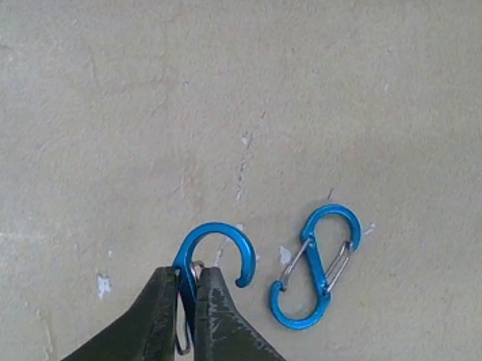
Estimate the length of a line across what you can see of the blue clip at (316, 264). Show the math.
Real span ≈ 5.2 cm
Opposite edges: (283, 325), (347, 209)
Apparent span = sqrt((347 - 283)^2 + (325 - 209)^2) = 132 px
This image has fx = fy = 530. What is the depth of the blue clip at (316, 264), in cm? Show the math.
Depth = focal length * real span / apparent span = 530 * 5.2 / 132 = 20.9 cm
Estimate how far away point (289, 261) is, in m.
0.208
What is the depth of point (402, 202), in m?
0.217
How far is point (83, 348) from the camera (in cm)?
8.8
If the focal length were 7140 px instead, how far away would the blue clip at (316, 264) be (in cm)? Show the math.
Depth = focal length * real span / apparent span = 7140 * 5.2 / 132 = 281.3 cm
